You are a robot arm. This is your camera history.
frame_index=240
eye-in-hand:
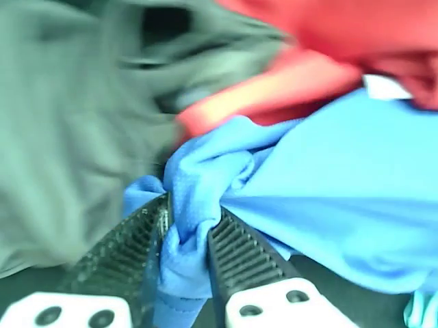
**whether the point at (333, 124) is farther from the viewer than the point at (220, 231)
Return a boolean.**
True

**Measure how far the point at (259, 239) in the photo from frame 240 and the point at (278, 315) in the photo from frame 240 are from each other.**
3.2cm

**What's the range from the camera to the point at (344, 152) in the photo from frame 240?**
14.3cm

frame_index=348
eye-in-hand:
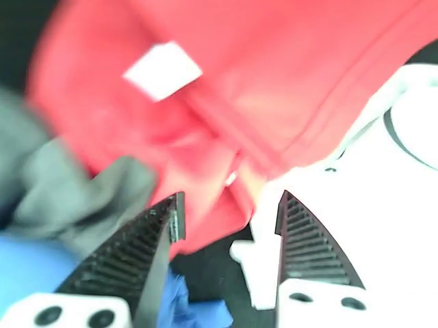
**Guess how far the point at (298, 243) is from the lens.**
9.7cm

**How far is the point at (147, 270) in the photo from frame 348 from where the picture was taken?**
9.0cm

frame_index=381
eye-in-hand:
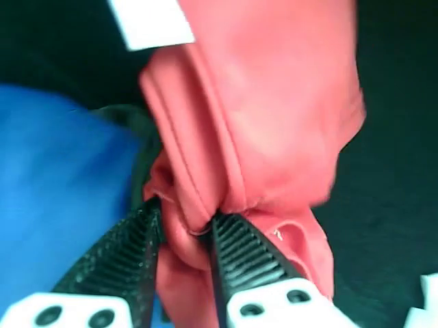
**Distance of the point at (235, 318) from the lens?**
7.3cm

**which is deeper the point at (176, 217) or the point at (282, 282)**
The point at (176, 217)

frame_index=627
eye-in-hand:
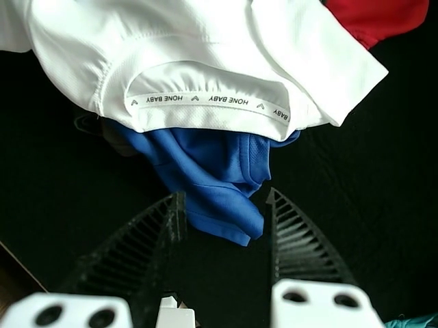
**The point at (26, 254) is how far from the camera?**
31.5cm

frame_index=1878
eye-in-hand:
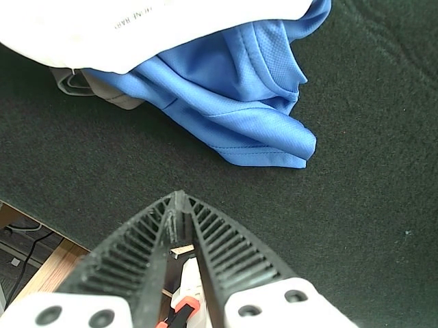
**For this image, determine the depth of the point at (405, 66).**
26.4cm

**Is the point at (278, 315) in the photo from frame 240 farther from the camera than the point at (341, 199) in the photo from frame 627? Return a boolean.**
False

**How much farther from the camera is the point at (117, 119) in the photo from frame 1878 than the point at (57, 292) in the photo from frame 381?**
19.0cm

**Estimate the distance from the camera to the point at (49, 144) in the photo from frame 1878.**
27.9cm

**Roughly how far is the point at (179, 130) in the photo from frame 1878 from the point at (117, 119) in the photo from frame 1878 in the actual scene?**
5.4cm

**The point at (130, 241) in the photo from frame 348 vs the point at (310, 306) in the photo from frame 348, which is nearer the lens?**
The point at (310, 306) in the photo from frame 348

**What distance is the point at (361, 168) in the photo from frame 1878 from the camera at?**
28.8cm

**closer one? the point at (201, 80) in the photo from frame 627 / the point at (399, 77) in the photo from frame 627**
The point at (201, 80) in the photo from frame 627

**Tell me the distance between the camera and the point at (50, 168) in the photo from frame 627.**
31.0cm

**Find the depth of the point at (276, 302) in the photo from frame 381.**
7.5cm

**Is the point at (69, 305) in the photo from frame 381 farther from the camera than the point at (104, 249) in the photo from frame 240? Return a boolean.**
False

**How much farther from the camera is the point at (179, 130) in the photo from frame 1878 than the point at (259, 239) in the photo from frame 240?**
16.6cm

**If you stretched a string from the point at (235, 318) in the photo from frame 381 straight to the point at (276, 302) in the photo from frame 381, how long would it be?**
1.1cm

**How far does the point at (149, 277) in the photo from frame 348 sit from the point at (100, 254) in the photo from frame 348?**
1.6cm

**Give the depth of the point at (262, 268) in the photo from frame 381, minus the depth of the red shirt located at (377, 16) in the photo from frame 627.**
-18.1cm

